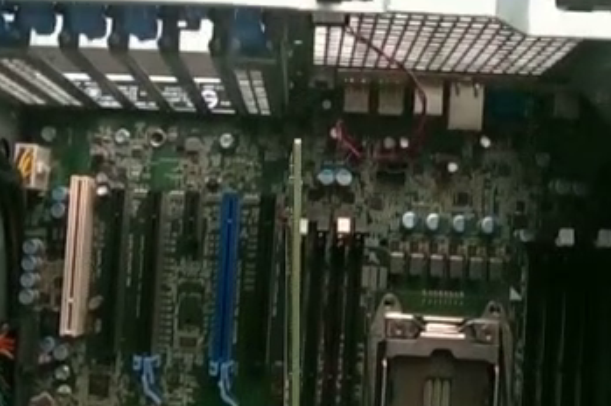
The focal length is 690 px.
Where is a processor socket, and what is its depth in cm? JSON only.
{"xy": [433, 394], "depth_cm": 36.4}
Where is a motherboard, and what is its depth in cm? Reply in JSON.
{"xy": [349, 301], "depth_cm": 36.9}
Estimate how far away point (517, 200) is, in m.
0.368
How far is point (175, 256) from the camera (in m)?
0.379
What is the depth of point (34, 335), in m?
0.372
